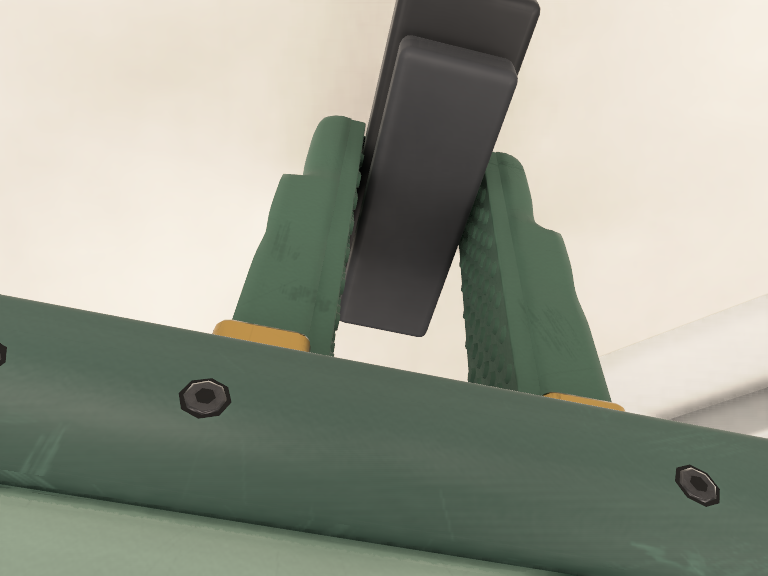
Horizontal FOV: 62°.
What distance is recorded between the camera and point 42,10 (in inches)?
6.72

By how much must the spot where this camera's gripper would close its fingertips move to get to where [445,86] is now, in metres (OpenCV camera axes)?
(0.004, -0.009, -0.036)

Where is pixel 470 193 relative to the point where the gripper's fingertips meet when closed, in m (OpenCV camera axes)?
(0.010, 0.008, -0.023)

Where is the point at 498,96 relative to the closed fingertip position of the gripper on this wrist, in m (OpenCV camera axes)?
(0.014, -0.007, -0.036)

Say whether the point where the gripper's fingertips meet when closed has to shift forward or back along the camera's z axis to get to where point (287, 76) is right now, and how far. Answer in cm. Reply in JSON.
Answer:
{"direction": "forward", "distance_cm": 2.9}

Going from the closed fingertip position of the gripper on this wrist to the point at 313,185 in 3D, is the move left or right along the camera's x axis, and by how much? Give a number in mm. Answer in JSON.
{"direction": "left", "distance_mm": 20}

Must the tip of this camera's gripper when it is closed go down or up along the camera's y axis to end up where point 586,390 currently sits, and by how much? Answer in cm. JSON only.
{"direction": "down", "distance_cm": 4.2}

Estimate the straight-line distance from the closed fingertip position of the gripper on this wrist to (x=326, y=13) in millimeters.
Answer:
54

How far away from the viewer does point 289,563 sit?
0.05 m

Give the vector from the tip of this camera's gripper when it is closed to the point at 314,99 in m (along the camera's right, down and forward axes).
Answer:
(-0.027, -0.027, 0.033)

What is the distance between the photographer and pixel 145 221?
21.1cm

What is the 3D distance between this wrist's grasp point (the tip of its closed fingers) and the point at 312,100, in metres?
0.05

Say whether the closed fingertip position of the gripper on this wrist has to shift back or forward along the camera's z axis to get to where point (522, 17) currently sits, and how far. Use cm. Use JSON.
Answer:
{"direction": "back", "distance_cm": 3.5}

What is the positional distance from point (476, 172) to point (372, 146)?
0.02 m

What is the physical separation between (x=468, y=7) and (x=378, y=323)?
0.07m

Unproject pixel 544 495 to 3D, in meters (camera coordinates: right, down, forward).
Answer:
(0.015, 0.020, 0.060)

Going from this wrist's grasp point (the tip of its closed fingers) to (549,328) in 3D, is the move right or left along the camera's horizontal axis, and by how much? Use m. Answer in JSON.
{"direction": "right", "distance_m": 0.019}

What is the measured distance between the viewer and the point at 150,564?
4.7 centimetres

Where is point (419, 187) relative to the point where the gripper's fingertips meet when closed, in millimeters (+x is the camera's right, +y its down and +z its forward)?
(0, 7, -24)

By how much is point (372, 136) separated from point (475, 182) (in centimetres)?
2.4
